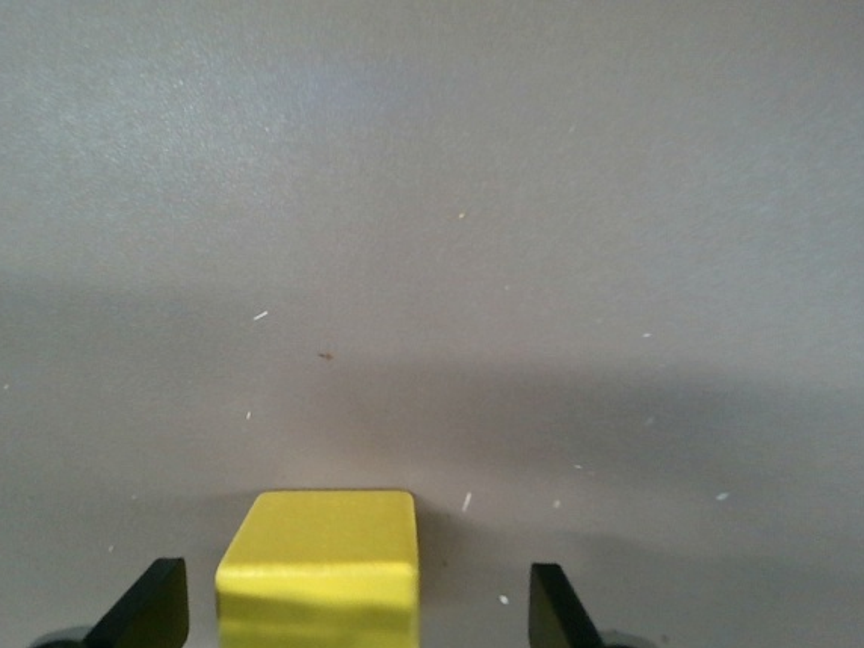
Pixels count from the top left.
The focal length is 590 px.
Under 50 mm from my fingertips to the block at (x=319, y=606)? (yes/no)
yes
